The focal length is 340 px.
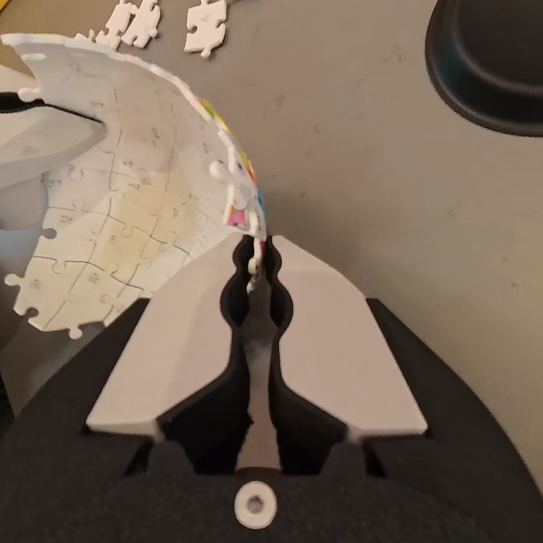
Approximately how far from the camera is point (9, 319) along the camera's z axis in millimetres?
255

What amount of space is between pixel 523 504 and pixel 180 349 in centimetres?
6.7

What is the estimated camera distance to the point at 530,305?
123 mm

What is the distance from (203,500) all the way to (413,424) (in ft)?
0.131

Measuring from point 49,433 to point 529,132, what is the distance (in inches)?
6.63

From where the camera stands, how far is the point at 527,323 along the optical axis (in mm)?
123

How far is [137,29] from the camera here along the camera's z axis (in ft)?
0.731

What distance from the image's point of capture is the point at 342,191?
15.6cm

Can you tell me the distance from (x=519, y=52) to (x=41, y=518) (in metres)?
0.179

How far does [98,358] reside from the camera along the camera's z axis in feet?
0.245

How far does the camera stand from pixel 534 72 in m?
0.119

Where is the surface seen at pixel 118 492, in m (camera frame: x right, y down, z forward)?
(-0.023, 0.032, 0.050)

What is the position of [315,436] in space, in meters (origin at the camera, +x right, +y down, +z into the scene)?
(0.009, 0.033, 0.069)

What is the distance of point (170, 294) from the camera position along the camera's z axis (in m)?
0.094

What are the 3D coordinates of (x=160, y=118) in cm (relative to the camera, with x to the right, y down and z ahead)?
(-4.7, -6.3, 14.0)

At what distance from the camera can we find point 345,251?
15.3 centimetres
